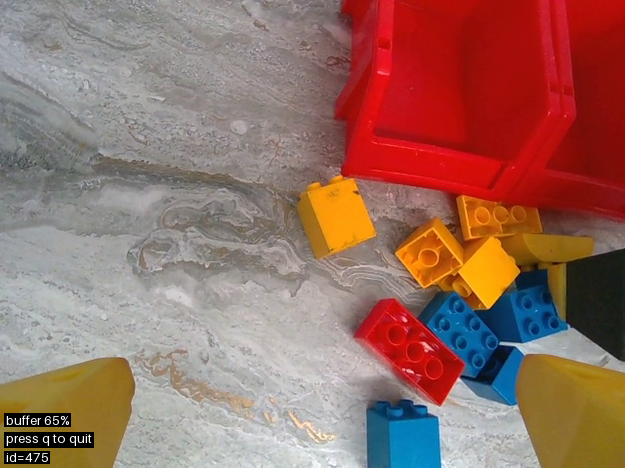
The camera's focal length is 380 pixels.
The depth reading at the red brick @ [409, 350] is 24.0 centimetres.
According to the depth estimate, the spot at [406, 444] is 21.0 centimetres from the camera.
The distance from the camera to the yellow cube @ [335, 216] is 22.6 centimetres.
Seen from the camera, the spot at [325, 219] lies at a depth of 22.4 centimetres.
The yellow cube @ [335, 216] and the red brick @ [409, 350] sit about 9.7 centimetres from each other.
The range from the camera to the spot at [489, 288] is 24.5 centimetres.
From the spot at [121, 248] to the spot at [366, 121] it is 15.8 centimetres.
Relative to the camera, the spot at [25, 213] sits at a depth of 21.0 centimetres.
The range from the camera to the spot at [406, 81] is 29.7 centimetres.
